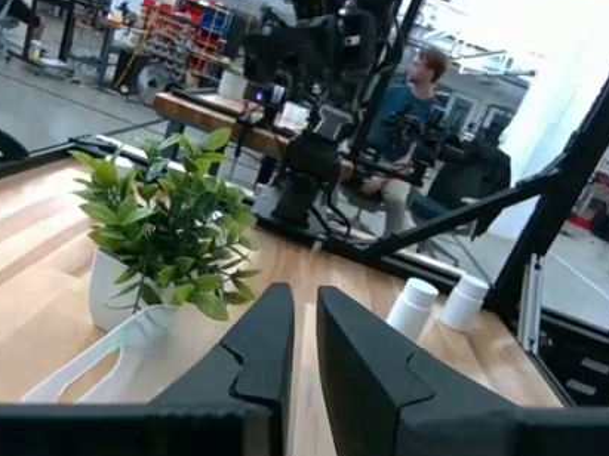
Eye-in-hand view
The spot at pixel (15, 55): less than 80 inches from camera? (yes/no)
no

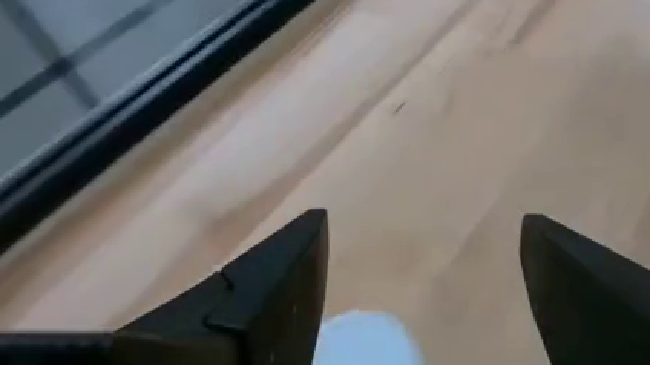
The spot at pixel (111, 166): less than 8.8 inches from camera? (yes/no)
no

